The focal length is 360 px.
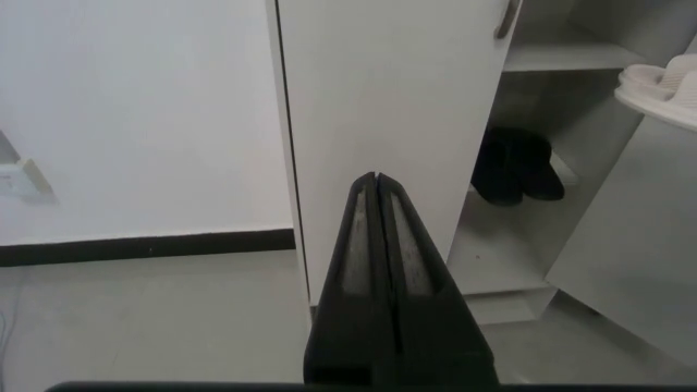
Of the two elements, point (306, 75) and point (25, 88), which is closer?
point (306, 75)

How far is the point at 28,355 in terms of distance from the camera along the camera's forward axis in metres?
0.816

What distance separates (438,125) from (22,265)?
3.811 ft

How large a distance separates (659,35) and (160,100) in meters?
0.866

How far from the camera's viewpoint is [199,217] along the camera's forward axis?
0.939m

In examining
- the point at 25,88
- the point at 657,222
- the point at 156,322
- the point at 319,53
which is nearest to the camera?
the point at 319,53

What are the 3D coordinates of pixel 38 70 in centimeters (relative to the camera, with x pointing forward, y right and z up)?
(67.2, -58.6, 24.8)

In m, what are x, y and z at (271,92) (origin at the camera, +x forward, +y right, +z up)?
(0.734, -0.157, 0.224)

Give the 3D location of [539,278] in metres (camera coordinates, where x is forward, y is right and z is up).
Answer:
(0.790, 0.427, -0.172)

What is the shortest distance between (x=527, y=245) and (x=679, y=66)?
647 millimetres

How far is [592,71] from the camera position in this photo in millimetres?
645

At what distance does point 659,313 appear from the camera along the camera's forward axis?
642 millimetres

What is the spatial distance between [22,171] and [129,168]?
211mm

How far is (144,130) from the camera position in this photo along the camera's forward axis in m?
0.768

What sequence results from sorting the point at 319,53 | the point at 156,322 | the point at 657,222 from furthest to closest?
the point at 156,322 > the point at 657,222 > the point at 319,53

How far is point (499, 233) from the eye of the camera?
34.74 inches

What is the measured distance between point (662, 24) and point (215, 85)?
0.752 m

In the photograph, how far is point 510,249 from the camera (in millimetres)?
848

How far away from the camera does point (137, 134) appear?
0.774m

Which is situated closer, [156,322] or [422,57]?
[422,57]

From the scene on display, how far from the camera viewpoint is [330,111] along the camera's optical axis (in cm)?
43.9

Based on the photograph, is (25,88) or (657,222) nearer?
(657,222)

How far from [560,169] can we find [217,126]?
72.4 centimetres
